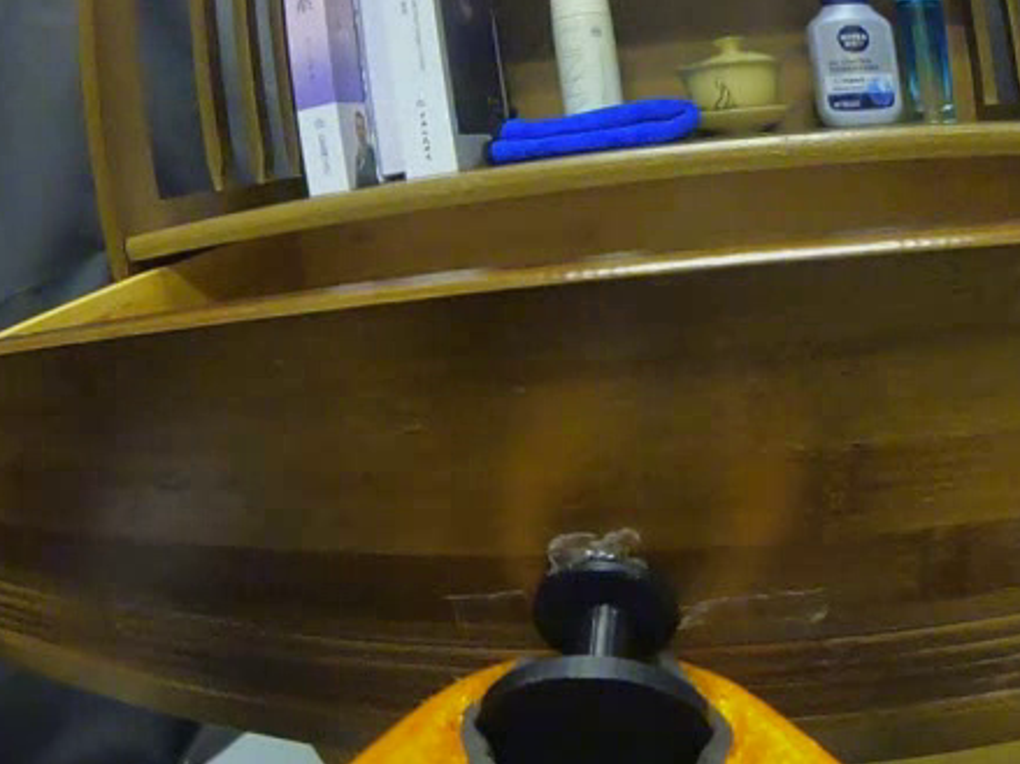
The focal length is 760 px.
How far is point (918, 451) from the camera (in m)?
0.138
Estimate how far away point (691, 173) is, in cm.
30.0
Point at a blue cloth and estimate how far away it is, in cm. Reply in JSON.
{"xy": [635, 124], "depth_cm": 46.9}
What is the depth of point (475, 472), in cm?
14.6
